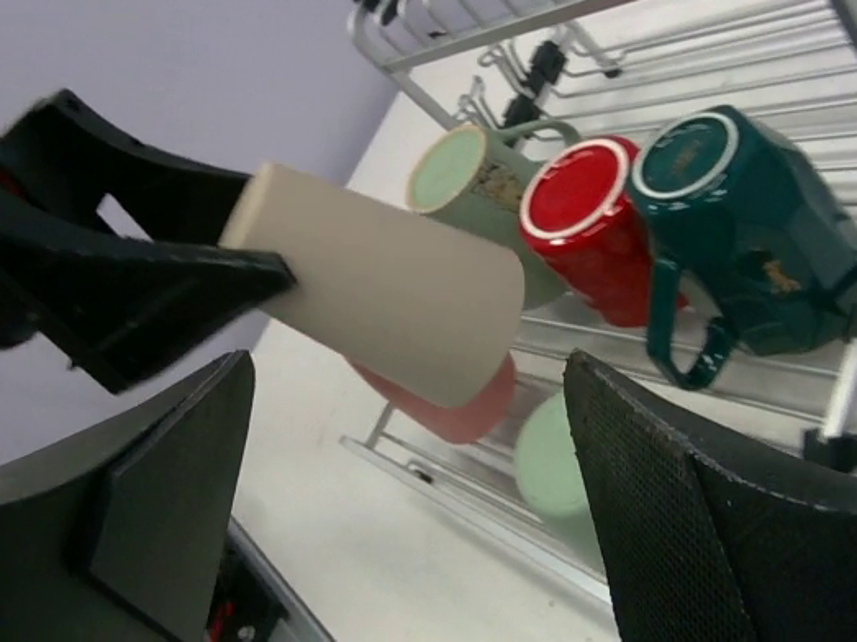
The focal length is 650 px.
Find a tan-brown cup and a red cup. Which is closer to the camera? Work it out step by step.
Tan-brown cup: pixel (412, 297), depth ≈ 27.0 cm
Red cup: pixel (580, 223), depth ≈ 34.0 cm
Depths: 27.0 < 34.0
Closer: tan-brown cup
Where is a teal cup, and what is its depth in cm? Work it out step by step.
Pixel: (739, 215)
Edge pixels: (653, 266), (837, 203)
Apparent size = √((837 − 653)² + (266 − 203)²) = 194 px
Real size ≈ 8.1 cm
Distance = focal length × real size ÷ apparent size = 650 × 8.1 ÷ 194 = 27.1 cm
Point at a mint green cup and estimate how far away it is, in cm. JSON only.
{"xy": [467, 182], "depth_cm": 40.1}
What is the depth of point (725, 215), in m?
0.256
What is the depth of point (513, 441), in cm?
46.9
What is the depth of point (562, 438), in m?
0.250
